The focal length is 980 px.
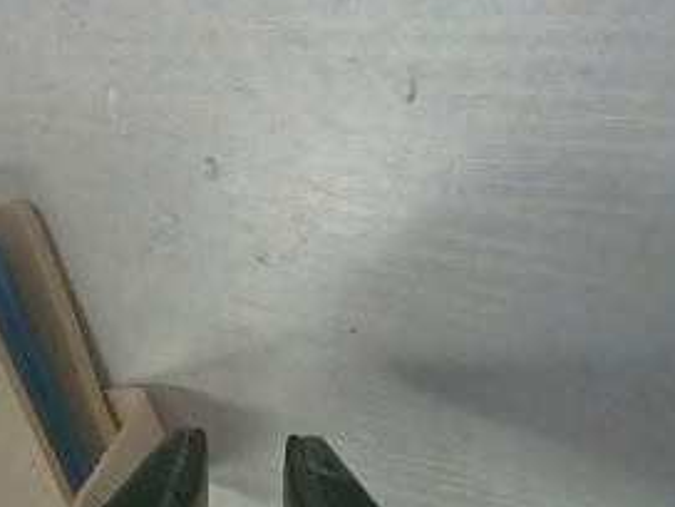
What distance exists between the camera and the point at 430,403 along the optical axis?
0.536 feet

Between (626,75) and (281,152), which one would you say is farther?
(281,152)

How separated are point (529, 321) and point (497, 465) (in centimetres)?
2.7

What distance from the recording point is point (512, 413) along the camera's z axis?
15.8 cm

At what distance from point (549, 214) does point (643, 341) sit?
2.3 centimetres

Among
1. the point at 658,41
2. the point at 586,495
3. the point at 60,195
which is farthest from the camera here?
the point at 60,195

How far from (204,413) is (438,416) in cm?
4.7

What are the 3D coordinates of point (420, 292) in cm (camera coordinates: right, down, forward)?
(1.3, 0.6, 15.8)

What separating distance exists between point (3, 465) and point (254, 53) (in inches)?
3.75

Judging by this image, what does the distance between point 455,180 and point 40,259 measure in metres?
0.083

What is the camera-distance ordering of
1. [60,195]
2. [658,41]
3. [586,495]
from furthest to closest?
[60,195], [586,495], [658,41]

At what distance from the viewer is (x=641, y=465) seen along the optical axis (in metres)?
0.152

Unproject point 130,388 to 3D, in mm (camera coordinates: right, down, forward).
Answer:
(-40, 26, 185)

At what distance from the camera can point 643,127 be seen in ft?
0.448

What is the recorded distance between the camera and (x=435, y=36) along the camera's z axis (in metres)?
0.144

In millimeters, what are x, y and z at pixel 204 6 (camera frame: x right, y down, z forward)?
(-21, -39, 157)

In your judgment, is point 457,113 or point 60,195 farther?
point 60,195

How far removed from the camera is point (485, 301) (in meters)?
0.154

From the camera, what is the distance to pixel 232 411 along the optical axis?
181mm

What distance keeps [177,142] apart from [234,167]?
0.011 metres

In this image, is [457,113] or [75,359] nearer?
[457,113]

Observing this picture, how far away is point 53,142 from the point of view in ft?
0.582

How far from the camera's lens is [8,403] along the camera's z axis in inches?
7.05
